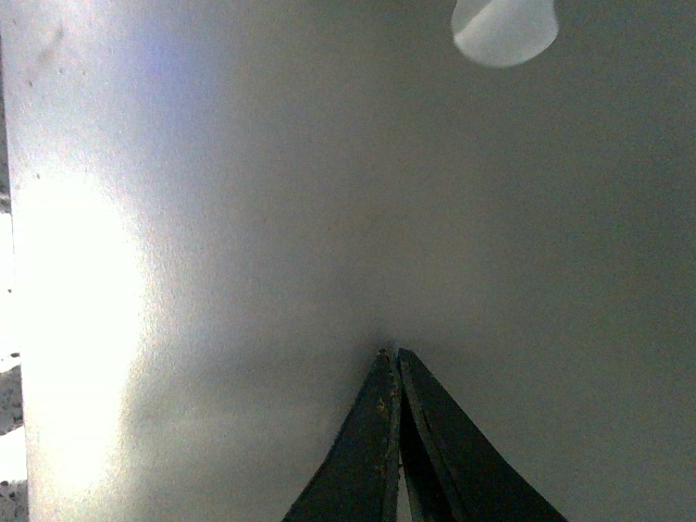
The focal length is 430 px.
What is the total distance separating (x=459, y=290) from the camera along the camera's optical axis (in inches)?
4.22

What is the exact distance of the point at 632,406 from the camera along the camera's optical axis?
0.392 feet

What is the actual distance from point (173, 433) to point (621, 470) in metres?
0.119

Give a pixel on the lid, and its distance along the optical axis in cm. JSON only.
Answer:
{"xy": [326, 163], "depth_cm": 9.9}

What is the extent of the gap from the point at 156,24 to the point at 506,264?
3.80 inches

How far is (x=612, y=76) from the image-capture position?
4.50 inches

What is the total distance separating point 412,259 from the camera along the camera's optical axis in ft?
0.342

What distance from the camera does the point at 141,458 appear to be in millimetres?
92

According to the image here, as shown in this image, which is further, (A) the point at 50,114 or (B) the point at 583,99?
(B) the point at 583,99

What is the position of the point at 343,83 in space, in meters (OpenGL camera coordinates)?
(-0.001, 0.042, -0.099)

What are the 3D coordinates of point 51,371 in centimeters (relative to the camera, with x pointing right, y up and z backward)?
(-6.1, -2.1, -8.7)

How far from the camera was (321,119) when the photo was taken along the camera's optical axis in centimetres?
9.8

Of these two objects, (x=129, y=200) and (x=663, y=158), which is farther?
(x=663, y=158)

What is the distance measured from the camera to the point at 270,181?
0.317 feet

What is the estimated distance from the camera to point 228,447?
9.6 centimetres

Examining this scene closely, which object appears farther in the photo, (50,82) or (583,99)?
(583,99)

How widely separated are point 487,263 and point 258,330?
58 millimetres

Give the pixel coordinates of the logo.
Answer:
(505, 28)

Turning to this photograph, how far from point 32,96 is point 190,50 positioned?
1.27 inches
